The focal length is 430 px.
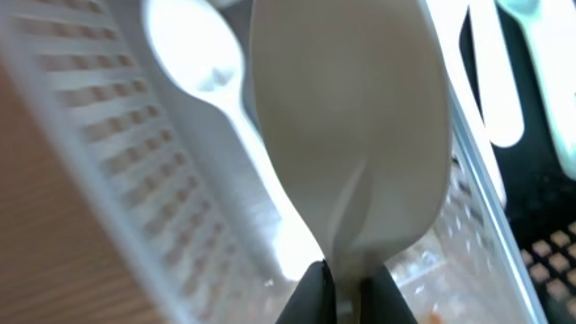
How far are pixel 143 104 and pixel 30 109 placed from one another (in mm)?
67

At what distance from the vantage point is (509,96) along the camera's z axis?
8.74 inches

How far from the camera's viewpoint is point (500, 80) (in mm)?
220

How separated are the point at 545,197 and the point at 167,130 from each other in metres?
0.218

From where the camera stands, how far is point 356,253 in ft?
0.298

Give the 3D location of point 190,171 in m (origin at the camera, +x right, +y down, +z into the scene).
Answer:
(-0.049, 0.004, 0.229)

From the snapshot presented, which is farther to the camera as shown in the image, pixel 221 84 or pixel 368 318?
pixel 221 84

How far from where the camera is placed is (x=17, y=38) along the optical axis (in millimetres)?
143

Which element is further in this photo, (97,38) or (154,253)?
(97,38)

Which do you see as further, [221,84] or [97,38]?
[221,84]

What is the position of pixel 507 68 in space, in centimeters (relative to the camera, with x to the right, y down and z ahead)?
(12.0, -5.1, 21.8)

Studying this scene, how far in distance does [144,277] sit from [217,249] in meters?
0.057

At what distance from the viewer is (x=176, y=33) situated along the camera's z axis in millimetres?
221

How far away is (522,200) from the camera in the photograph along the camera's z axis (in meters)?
0.239

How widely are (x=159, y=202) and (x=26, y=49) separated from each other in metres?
0.071

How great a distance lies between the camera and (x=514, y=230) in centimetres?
24.1

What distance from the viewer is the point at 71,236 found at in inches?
9.80
